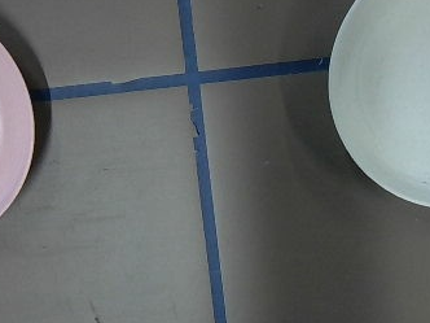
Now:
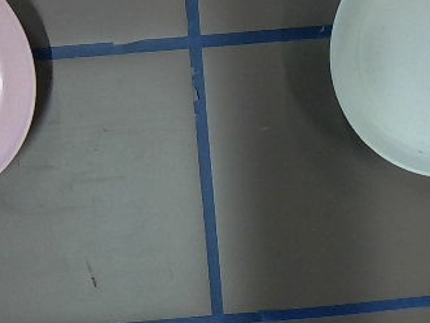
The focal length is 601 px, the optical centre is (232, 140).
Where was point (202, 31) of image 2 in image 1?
[200, 68]
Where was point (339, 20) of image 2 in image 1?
[337, 52]
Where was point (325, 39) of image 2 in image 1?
[324, 71]
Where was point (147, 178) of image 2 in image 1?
[148, 216]
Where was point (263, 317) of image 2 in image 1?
out of view
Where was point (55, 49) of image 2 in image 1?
[53, 91]
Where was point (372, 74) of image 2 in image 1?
[372, 106]
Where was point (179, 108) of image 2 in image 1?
[178, 145]
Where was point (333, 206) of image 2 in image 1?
[338, 240]
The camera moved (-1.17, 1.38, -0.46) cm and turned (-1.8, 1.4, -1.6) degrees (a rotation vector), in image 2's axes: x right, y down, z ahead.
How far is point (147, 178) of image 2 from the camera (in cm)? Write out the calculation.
Same point in image 1: (148, 216)
Lens distortion: small
With the camera's turn undone = (148, 216) rotated by (1.8, -1.4, 1.6) degrees = (131, 195)
Parallax in y = 195 - 178 = 17 px
Pixels from centre = 195 - 140 = 55 px
Depth = (focal length · move down - pixels from centre · move ahead) / parallax = (601 · 1.38 - 55 · (-0.46)) / 17 = (829.38 - (-25.3)) / 17 = 854.68 / 17 = 50.3 cm
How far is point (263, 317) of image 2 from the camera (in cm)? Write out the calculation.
Same point in image 1: out of view, so can't triangulate
Depth ≈ 52.3 cm
